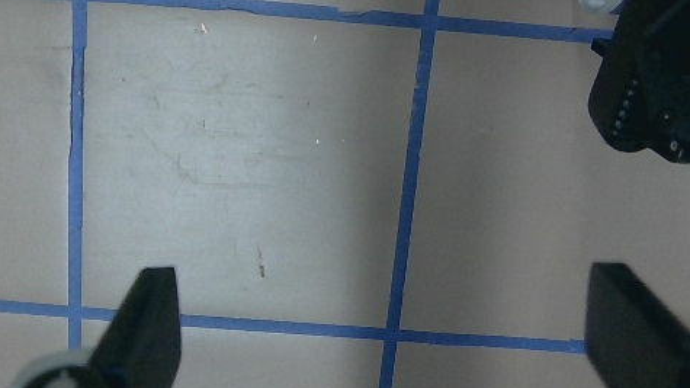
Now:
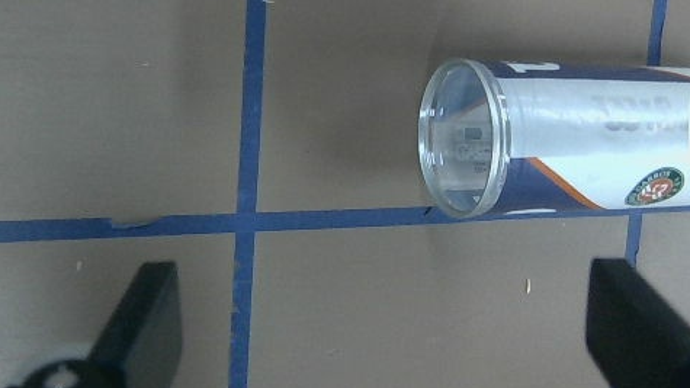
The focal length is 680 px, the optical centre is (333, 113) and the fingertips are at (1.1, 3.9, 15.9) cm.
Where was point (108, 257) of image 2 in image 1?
[333, 34]
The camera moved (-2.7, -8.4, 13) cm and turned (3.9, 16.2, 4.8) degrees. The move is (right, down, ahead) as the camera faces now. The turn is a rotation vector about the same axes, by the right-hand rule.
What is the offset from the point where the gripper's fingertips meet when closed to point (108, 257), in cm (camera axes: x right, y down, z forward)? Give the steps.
Match in image 1: (333, 34)
Lens distortion: small
With the camera's turn undone = (333, 34) rotated by (-3.9, -16.2, -4.8) degrees = (131, 87)
Disparity in y = 87 - 257 = -170 px
Pixels from centre = 87 - 113 = -26 px
Depth = (focal length * move down - pixels from centre * move ahead) / disparity = (680 * (-8.4) - (-26) * 13) / (-170) = (-5712 - (-338)) / (-170) = -5374 / (-170) = 31.6 cm
Right of the camera = (x - centre x) * depth / focal length = (108 - 333) * 31.6 / 680 = -10.5 cm
Down from the camera = (y - centre y) * depth / focal length = (257 - 113) * 31.6 / 680 = 6.7 cm
Offset = (right, down, depth) - fingertips = (-10.5, 6.7, 31.6) - (1.1, 3.9, 15.9) = (-11.6, 2.8, 15.7) cm
Would closing now pinch that exact spot? no
